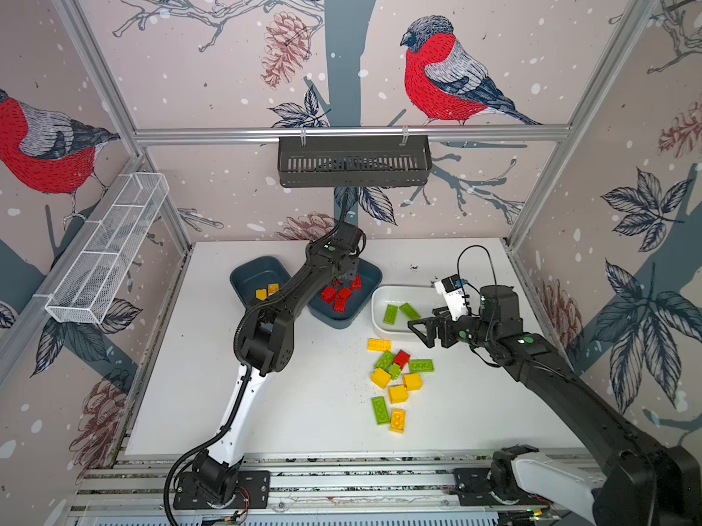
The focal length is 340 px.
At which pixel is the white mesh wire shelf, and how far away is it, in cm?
(107, 256), 78.8 cm
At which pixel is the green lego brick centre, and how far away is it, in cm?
(385, 362), 94.1 cm
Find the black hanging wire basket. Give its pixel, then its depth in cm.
(404, 159), 97.4 cm
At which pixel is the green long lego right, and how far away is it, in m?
(417, 366), 0.935 m
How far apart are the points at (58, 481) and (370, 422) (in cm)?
70.2
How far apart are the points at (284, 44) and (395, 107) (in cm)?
32.6
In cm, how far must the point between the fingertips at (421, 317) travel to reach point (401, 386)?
19.7
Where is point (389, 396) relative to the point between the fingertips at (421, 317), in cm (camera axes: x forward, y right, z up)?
5.3, -6.8, -20.9
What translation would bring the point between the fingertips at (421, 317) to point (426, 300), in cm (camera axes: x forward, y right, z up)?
24.5, 7.9, 2.2
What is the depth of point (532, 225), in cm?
119.0
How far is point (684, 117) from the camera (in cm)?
64.9
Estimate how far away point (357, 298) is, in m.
1.033
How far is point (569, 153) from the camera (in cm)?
99.3
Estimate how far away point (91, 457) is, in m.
0.794
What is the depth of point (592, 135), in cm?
92.4
